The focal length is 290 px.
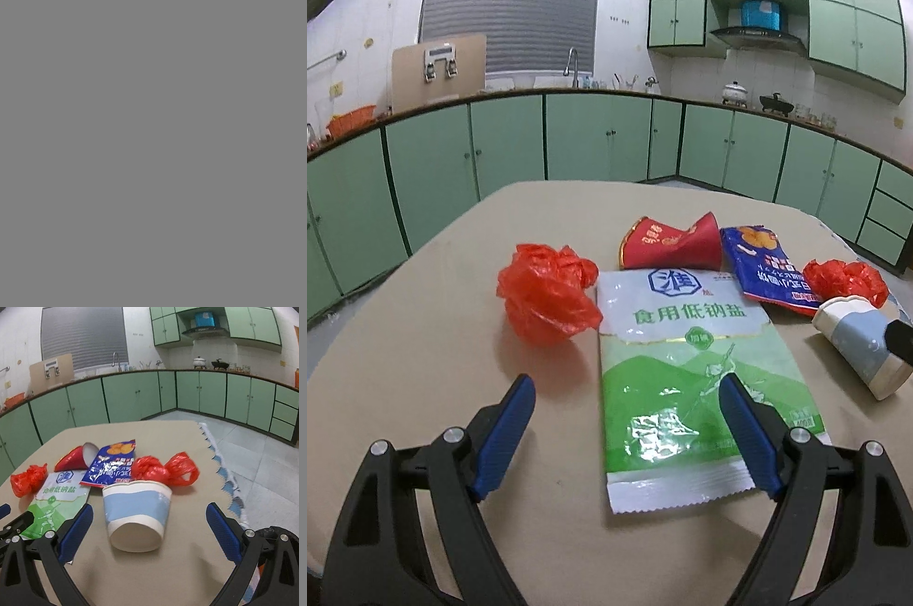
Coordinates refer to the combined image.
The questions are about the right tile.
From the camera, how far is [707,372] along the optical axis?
0.14m

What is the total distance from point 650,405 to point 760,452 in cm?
6.7

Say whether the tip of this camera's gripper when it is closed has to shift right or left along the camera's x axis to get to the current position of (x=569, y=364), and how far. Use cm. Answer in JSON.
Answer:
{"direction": "left", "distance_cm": 3.3}

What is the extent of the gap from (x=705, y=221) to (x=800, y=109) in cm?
231.6

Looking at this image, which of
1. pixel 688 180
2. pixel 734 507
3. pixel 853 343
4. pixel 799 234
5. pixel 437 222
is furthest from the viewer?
pixel 688 180

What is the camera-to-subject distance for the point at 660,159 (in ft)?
7.26

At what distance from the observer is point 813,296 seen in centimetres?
20.1

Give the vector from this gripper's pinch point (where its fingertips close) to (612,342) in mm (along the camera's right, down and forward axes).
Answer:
(-8, -14, 38)

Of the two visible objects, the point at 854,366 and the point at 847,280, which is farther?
the point at 847,280

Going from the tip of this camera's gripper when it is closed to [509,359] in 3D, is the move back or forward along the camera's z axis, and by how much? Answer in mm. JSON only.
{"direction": "forward", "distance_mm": 44}

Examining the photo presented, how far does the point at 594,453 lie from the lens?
12.6 centimetres

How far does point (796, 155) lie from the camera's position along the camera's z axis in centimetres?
158.4

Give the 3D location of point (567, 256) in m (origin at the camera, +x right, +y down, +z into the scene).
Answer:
(-0.031, -0.033, 0.202)

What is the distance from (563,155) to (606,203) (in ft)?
4.79

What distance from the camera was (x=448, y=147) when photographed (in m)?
1.11

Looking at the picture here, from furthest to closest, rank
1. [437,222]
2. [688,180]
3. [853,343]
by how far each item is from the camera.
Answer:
[688,180] > [437,222] > [853,343]

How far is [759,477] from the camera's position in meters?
0.07

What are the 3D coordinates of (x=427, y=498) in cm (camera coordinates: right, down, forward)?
(-9.5, 9.8, 9.8)

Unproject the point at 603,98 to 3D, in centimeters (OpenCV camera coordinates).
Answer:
(-6.4, -132.9, 152.5)

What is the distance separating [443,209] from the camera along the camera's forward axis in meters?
1.27

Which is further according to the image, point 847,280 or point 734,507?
point 847,280

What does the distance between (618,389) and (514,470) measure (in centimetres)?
6.8

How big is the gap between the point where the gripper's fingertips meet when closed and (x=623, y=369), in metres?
0.02

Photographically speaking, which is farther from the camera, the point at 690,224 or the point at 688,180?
the point at 688,180

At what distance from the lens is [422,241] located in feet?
4.13

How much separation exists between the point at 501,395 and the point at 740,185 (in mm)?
2453

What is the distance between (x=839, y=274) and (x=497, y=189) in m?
1.61
